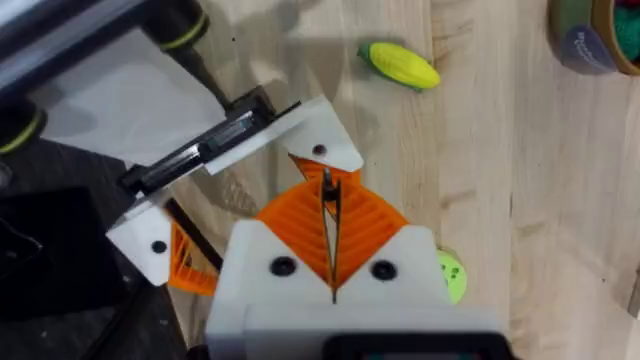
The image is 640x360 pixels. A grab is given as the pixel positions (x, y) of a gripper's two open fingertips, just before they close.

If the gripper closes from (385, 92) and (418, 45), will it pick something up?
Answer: Yes

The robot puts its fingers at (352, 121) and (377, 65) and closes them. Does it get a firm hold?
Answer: No

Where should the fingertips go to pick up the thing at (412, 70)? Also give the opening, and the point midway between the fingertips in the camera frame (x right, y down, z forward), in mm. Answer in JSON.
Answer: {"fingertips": [[386, 90], [407, 39]], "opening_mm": 56, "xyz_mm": [77, -117, 391]}

